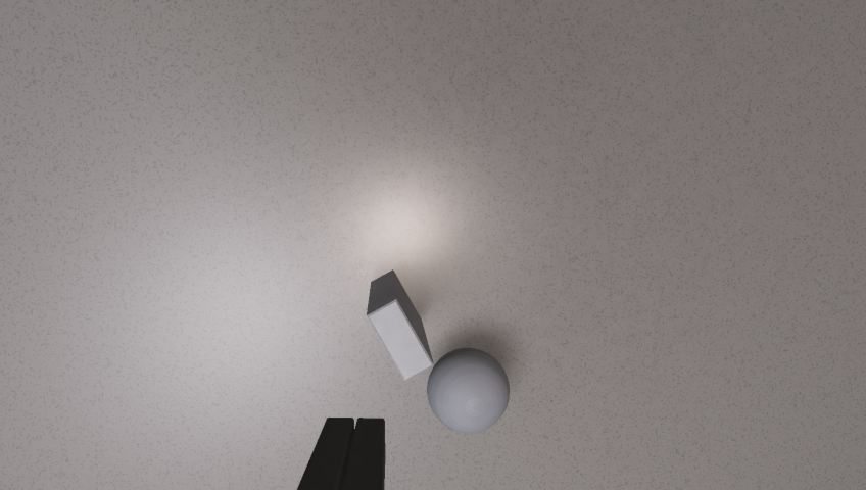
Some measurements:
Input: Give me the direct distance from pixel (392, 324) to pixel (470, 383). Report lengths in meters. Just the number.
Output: 0.07
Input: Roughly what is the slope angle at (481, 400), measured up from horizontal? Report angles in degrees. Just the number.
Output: 12
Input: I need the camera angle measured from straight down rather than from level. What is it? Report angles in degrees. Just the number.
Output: 9
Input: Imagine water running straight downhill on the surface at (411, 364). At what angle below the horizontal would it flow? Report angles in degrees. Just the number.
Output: 0
